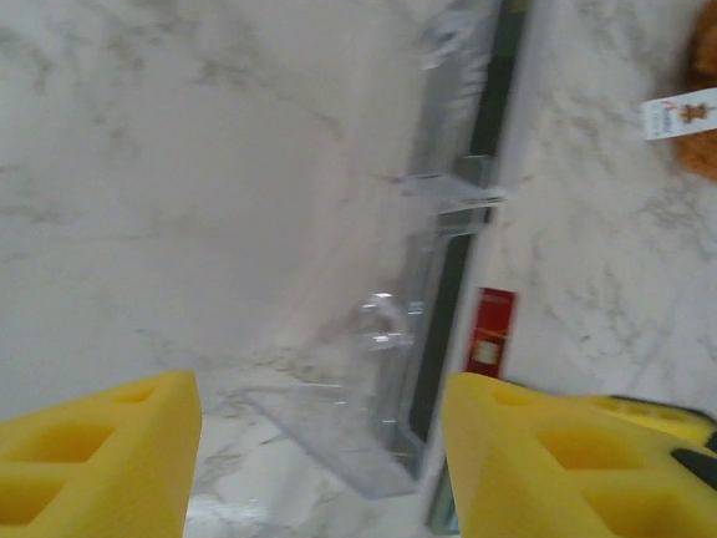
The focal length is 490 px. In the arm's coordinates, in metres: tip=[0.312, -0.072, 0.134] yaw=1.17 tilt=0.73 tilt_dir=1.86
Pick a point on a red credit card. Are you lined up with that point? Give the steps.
Red credit card: pixel (497, 304)
Where the gripper would land, going straight down: (150, 296)
Offset right in the image ≈ 0.115 m
Offset up in the image ≈ -0.001 m
Image right, in the arm's axes = (cos(yaw), sin(yaw)) = (cos(1.17), sin(1.17)) = (0.390, 0.921)
Image up, in the arm's axes = (-sin(yaw), cos(yaw)) = (-0.921, 0.390)
Move = offset right * image right + offset up * image up = 0.115 * (0.390, 0.921) + (-0.001) * (-0.921, 0.390) = (0.046, 0.106) m
Goal = tip + move = (0.312, -0.072) + (0.046, 0.106) = (0.358, 0.034) m
Distance to move = sqrt(0.046^2 + 0.106^2) = 0.116 m
Lined up (within 0.02 m)? 0.116 >= 0.02, so no
